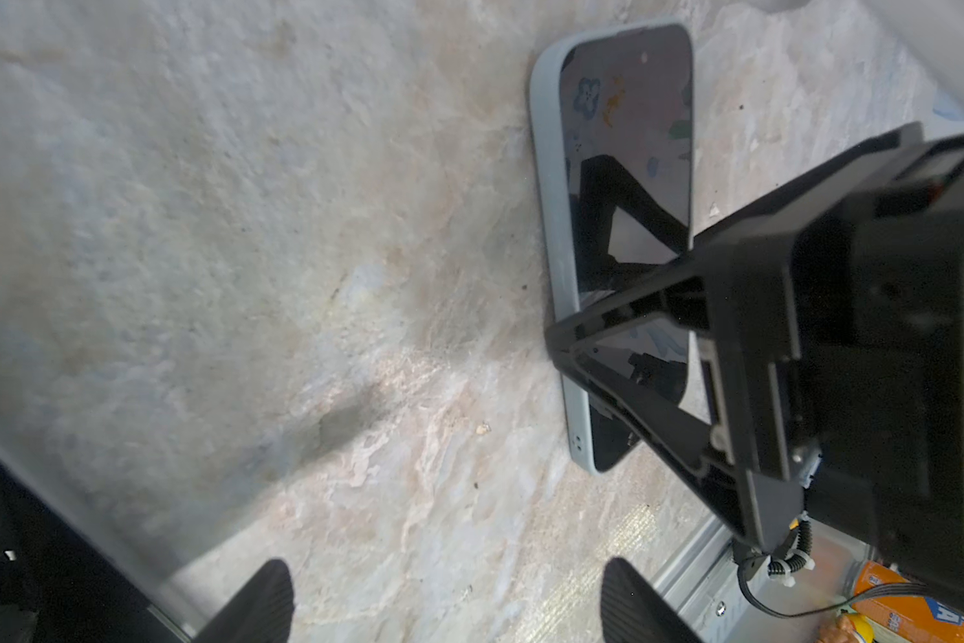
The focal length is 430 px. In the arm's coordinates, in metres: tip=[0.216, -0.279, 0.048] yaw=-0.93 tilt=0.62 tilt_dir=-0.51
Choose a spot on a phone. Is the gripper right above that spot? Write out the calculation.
Phone: at (614, 78)
Where the gripper would land: (367, 491)
Gap right in the image ≈ 0.085 m
Gap up in the image ≈ 0.112 m
Image right, in the arm's axes = (cos(yaw), sin(yaw)) = (cos(-0.93), sin(-0.93)) = (0.598, -0.802)
Image up, in the arm's axes = (-sin(yaw), cos(yaw)) = (0.802, 0.598)
Move = gap right · image right + gap up · image up = 0.085 · (0.598, -0.802) + 0.112 · (0.802, 0.598) = (0.141, -0.001) m
New position = tip + move = (0.216, -0.279) + (0.141, -0.001) = (0.357, -0.280) m
Distance to move = √(0.141² + (-0.001)²) = 0.141 m
Lined up (within 0.02 m)? 0.141 ≥ 0.02, so no
